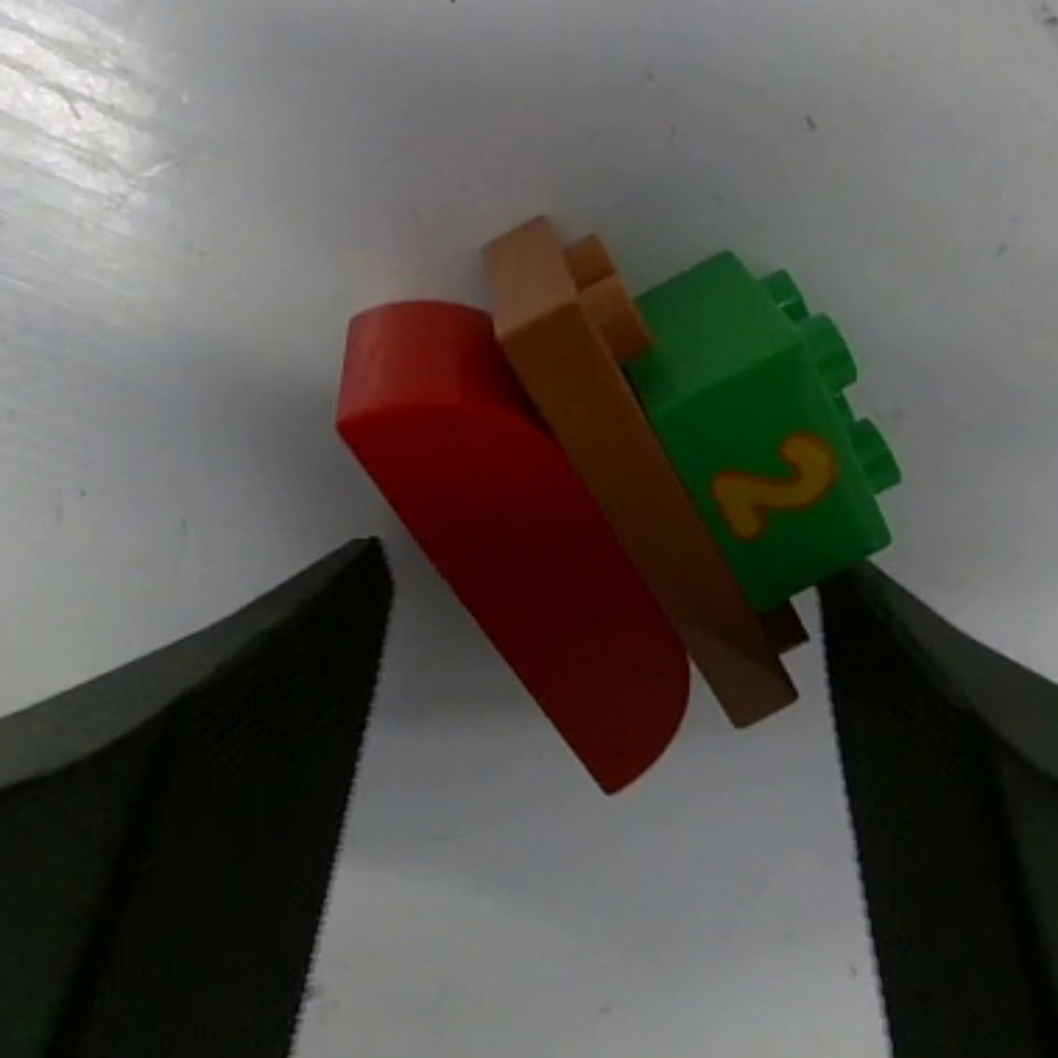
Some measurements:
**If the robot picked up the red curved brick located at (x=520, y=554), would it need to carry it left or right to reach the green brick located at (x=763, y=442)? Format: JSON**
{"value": "right"}

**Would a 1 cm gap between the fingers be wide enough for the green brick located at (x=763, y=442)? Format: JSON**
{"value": false}

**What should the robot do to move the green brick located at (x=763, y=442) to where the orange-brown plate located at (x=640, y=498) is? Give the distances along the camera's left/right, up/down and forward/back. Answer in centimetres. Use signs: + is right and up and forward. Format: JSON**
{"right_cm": -1.4, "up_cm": -0.6, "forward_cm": 0.0}

